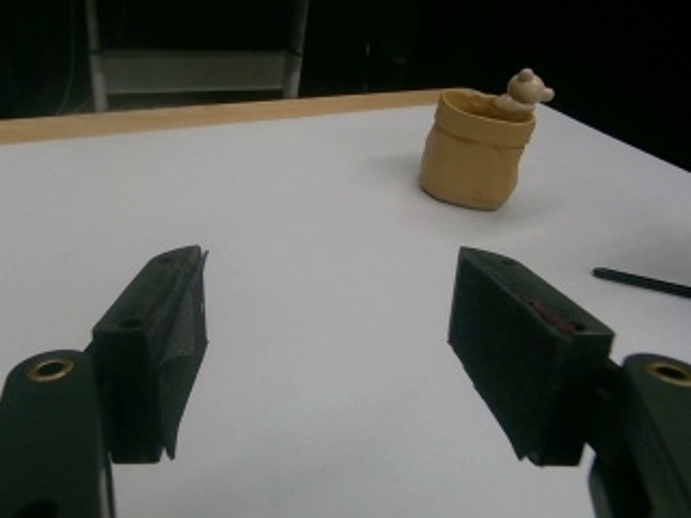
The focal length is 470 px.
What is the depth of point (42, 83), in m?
1.631
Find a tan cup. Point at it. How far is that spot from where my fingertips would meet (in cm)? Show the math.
Where the fingertips would meet: pixel (325, 290), depth: about 11.4 cm
Tan cup: pixel (478, 141), depth: about 36.0 cm
Ahead = object depth - fingertip depth = 36.0 - 11.4 = 24.6 cm
Right of the fingertips: about 13.9 cm
Down from the fingertips: about -9.8 cm
Total distance = sqrt(ahead^2 + right^2 + down^2) = sqrt(24.6^2 + 13.9^2 + (-9.8)^2) = 29.9 cm
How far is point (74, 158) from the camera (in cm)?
37.8
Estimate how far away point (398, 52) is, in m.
1.796
